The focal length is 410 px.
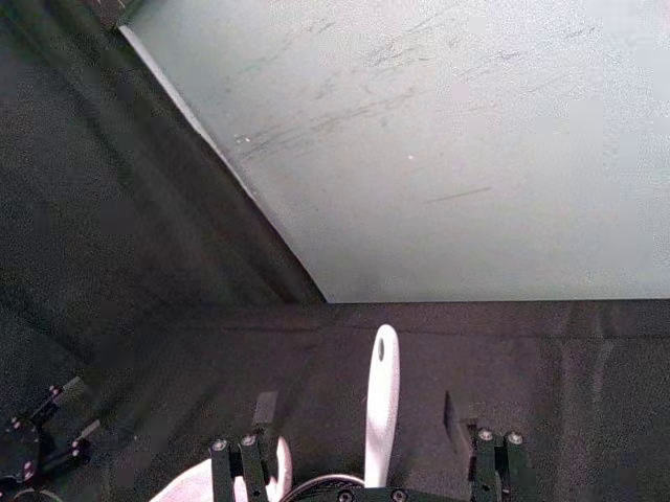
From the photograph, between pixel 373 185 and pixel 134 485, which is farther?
pixel 373 185

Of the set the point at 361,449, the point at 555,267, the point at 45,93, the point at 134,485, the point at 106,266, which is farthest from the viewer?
the point at 106,266

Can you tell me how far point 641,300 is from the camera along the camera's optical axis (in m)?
0.31

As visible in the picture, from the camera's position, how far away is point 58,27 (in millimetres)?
732

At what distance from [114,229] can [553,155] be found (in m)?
0.81

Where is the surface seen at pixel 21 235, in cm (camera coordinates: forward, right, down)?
(75.1, -57.5, -3.0)

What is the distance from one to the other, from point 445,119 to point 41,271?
776mm

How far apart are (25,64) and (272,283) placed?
63.7cm

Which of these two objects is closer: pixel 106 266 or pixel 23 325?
pixel 23 325

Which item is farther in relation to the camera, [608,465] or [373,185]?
[373,185]

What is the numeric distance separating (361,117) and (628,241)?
44.5cm

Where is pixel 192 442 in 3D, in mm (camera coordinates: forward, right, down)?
(466, -162, 218)

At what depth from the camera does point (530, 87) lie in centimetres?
52.6

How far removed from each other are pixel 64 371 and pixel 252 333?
492 mm

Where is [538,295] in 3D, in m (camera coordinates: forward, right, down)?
(0.744, 0.371, 0.079)

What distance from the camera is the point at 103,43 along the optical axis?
2.495 ft

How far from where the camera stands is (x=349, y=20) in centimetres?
57.7

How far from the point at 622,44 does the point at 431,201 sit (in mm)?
336

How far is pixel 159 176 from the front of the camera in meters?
0.86

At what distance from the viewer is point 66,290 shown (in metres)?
0.81

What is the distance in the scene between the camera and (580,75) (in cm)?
49.2

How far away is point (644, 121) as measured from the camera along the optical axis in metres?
0.49

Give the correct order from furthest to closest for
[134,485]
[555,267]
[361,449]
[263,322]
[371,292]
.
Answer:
[371,292] > [555,267] > [263,322] > [134,485] > [361,449]
